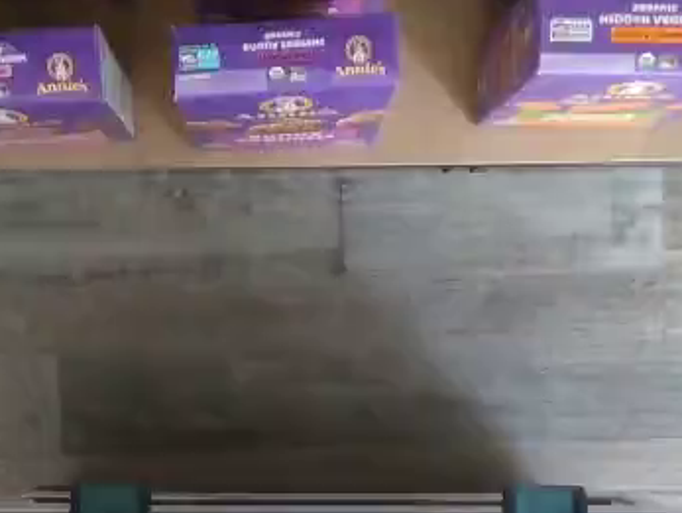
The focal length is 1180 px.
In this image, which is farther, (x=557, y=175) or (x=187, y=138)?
(x=557, y=175)

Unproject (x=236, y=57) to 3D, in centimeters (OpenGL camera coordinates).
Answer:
(-6.4, 12.1, -73.0)

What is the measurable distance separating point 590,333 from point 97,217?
42.9 cm

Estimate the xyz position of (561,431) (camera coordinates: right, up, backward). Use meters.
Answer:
(0.185, -0.148, -1.011)

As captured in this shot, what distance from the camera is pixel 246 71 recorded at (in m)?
0.730

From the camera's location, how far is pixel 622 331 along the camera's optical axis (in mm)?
1019

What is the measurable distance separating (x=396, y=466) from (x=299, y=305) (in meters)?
0.159

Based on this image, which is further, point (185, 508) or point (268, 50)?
point (268, 50)

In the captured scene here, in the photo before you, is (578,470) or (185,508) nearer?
(185,508)

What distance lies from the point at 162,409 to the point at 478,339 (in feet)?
0.905

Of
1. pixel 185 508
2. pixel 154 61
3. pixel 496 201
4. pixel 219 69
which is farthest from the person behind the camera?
pixel 496 201

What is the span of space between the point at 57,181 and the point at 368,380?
1.035 feet

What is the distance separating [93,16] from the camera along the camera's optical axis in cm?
94.1

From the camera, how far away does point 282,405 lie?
100.2 cm

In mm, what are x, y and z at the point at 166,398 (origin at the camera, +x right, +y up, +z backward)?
(-149, -121, -998)

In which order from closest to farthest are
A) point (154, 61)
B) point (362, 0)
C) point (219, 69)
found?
point (219, 69) < point (362, 0) < point (154, 61)

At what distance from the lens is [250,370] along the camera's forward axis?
1003mm

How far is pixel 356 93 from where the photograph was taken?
0.751 m

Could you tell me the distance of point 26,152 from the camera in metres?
0.940

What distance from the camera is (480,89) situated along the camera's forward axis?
939 millimetres

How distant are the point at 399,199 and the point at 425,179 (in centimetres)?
2.7

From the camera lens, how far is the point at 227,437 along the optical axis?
3.276ft

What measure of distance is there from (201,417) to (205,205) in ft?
0.596
